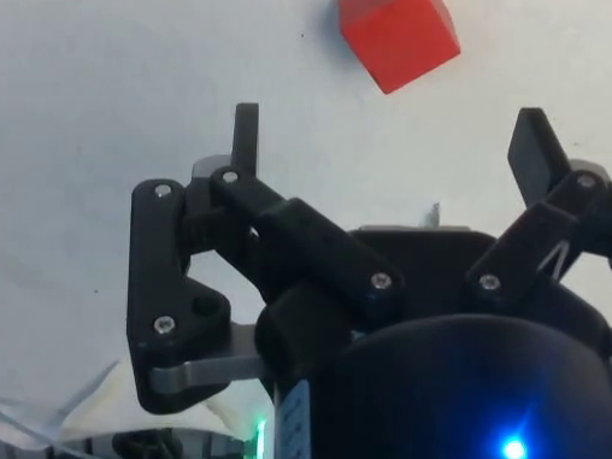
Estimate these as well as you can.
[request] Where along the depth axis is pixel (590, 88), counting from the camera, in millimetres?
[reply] 475 millimetres
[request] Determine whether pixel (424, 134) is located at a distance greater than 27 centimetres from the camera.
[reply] yep
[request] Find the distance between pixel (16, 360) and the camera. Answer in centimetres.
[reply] 67.6 centimetres
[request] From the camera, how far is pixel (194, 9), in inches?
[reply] 17.6 inches
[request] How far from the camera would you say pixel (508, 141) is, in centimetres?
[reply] 50.2 centimetres
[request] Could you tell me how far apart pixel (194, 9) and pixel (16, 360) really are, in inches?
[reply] 15.6 inches
